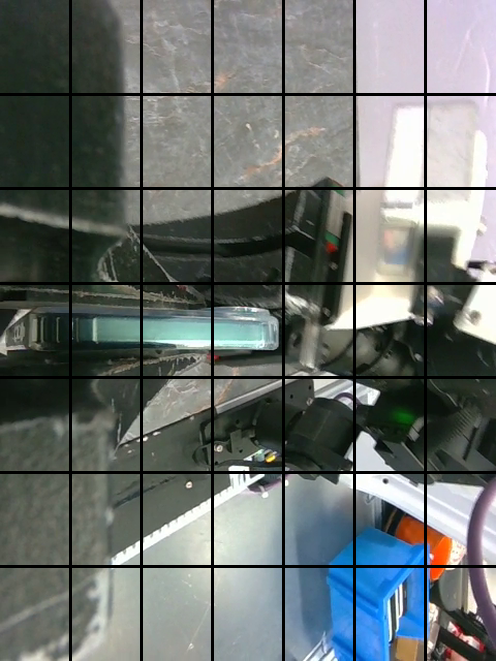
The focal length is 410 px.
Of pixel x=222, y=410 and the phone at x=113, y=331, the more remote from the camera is pixel x=222, y=410.
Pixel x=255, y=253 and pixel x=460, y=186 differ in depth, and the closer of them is pixel x=460, y=186.
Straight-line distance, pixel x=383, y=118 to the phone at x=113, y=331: 66.7 cm.
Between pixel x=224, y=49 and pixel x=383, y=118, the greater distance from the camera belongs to pixel x=383, y=118.
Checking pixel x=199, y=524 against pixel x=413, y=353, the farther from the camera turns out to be pixel x=199, y=524.
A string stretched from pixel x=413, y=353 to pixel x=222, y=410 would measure 33.3 cm.
